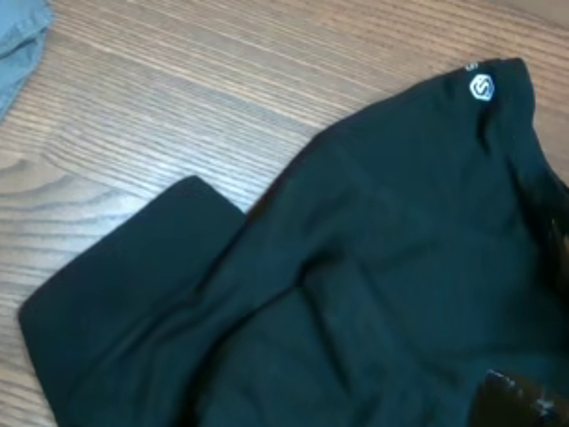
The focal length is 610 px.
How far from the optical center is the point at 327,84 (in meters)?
0.46

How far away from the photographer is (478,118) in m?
0.49

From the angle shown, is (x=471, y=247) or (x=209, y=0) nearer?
(x=209, y=0)

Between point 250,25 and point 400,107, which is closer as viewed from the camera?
point 250,25

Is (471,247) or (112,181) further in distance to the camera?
(471,247)

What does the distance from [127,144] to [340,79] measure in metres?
0.17

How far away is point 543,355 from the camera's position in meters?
0.49

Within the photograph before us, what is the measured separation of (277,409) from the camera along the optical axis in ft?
1.28

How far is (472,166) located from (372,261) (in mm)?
115

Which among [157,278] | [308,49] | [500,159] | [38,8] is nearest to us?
[38,8]

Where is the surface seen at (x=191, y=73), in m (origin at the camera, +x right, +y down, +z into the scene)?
(-0.066, -0.099, 0.418)

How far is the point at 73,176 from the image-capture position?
0.38 m

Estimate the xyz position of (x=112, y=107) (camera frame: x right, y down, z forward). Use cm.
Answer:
(-11.6, -7.2, 39.5)

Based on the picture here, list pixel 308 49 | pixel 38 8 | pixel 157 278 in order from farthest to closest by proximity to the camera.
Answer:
pixel 308 49 > pixel 157 278 > pixel 38 8

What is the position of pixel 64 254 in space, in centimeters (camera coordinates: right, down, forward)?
(-14.0, 2.6, 37.1)

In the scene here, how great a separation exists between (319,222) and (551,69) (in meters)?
0.25

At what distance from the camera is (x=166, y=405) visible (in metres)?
0.37

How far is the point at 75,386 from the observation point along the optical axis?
35.2cm

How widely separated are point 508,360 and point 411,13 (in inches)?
10.74

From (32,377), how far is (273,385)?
14.9 cm

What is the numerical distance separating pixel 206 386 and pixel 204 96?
0.637 ft

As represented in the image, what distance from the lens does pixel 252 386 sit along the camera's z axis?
38.4cm

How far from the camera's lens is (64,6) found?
1.283ft
